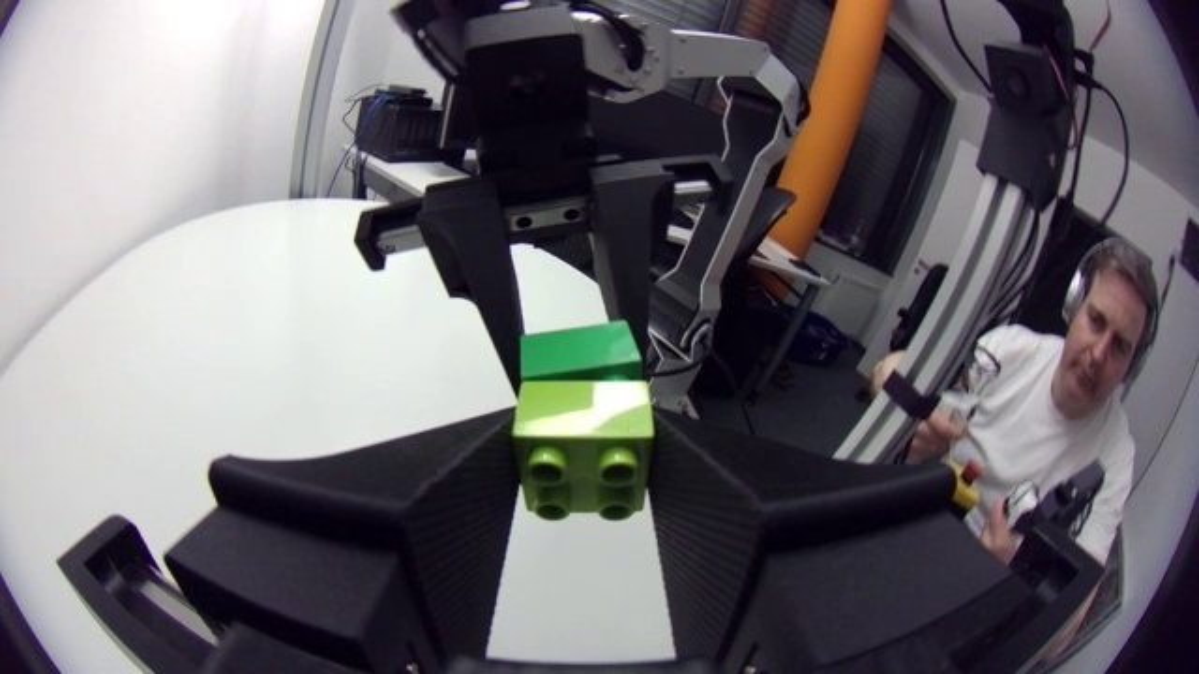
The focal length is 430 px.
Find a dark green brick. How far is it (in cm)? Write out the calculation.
Position in the image: (579, 351)
Endpoints: (521, 351), (637, 351)
Apparent span = 637 - 521 = 116 px
Actual span: about 3.0 cm
Distance = focal length * actual span / apparent span = 430 * 3.0 / 116 = 11.1 cm
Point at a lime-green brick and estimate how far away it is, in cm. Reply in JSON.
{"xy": [583, 446], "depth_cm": 8.9}
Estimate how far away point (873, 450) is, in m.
0.215
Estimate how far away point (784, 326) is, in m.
2.000
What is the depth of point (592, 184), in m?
0.150
